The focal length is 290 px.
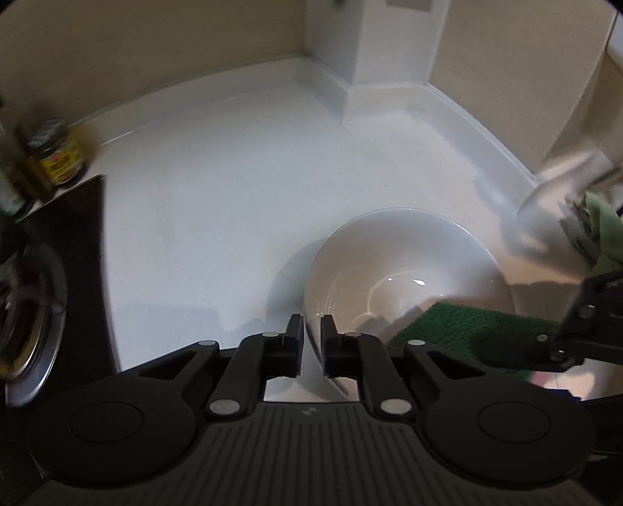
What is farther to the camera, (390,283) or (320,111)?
(320,111)

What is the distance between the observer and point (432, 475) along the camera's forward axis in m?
0.039

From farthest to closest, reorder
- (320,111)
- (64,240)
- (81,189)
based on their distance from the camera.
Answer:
(320,111) → (81,189) → (64,240)

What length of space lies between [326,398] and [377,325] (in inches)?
2.76

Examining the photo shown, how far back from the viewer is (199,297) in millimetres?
250

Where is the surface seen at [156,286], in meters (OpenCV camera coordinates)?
(-0.152, 0.031, 0.252)

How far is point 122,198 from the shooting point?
0.305 metres

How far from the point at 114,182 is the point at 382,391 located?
40.1 centimetres

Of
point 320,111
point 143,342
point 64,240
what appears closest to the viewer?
point 143,342

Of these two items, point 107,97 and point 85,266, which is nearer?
point 85,266

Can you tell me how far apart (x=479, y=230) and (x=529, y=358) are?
22.5cm

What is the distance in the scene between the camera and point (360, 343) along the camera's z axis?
0.096 meters

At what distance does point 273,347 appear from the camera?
0.103m

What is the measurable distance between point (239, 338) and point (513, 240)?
33.2 cm

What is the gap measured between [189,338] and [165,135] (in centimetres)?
30.5

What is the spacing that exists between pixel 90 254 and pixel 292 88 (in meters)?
0.397

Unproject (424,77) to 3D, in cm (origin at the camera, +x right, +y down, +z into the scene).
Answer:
(17.2, -27.8, 38.0)

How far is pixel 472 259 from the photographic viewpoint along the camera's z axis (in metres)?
0.206

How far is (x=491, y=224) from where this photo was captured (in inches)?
12.53

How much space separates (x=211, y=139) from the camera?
1.193 ft

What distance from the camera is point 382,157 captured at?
364 mm

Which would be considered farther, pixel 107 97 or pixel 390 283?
pixel 107 97

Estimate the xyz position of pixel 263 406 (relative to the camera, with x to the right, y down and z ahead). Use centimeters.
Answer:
(-1.2, 3.5, 6.1)
